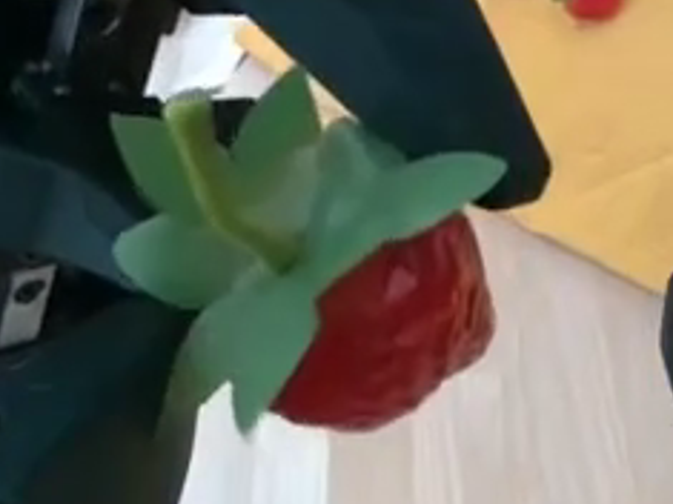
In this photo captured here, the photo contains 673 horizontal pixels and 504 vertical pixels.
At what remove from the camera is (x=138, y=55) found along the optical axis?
16.2 cm

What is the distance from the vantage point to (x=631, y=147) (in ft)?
1.203

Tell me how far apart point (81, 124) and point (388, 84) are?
66mm

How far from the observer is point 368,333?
90mm

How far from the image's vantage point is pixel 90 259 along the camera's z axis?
0.134 metres

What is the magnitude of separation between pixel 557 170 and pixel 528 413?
0.102m

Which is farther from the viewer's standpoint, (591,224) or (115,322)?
(591,224)

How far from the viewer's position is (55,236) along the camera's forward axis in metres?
0.137

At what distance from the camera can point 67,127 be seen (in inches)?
5.62

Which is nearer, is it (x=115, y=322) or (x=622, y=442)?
(x=115, y=322)

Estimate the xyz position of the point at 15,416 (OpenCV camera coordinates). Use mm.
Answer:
(-24, 12, 72)

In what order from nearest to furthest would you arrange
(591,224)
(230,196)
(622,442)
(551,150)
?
(230,196) → (622,442) → (591,224) → (551,150)

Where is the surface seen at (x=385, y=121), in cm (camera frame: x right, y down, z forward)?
(0.5, -1.4, 9.7)

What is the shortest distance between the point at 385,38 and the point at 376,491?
0.320m

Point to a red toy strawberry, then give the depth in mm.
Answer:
[379,302], 89 mm

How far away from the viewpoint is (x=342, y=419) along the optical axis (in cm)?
9.5

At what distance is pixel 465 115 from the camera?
9.6 cm
